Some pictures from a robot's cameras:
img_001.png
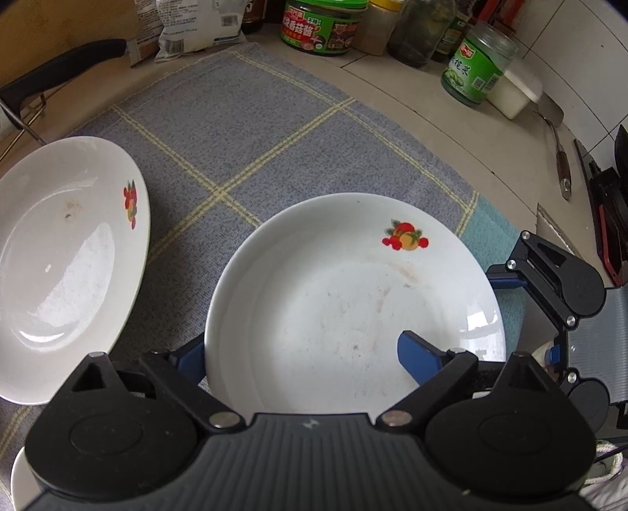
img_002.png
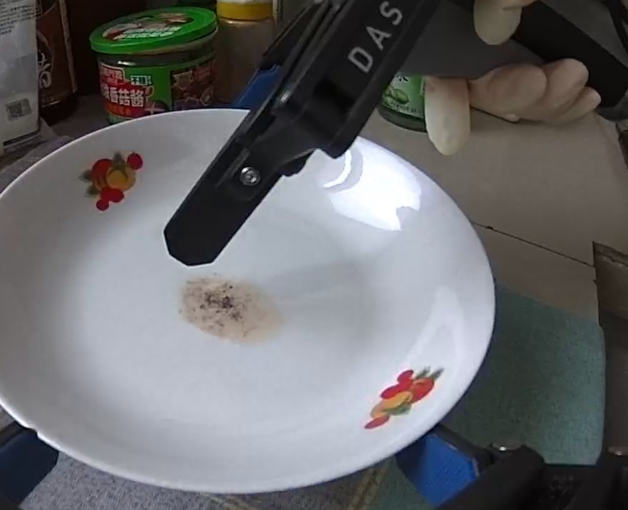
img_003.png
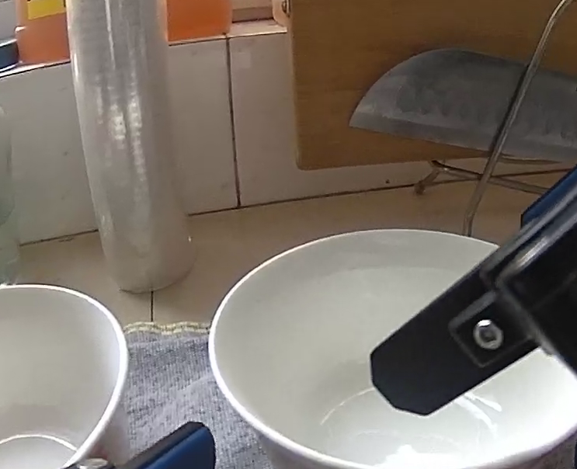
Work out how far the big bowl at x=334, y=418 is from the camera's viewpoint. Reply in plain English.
It's about 19.3 centimeters away.
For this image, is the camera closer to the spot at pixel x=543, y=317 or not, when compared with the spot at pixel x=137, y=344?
yes
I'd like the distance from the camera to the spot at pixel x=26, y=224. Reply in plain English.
Somewhere near 34.5 centimeters.
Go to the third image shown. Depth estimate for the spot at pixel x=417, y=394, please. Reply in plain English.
Maybe 11.7 centimeters.
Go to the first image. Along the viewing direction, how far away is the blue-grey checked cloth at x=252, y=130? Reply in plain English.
About 21.8 centimeters from the camera.
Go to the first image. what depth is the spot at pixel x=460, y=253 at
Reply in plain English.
17.1 centimeters from the camera.
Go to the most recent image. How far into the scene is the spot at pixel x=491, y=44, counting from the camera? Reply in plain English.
That's 27.2 centimeters.
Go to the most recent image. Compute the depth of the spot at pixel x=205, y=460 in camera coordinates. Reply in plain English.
About 12.7 centimeters.
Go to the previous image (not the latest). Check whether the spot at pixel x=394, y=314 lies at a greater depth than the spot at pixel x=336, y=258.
no
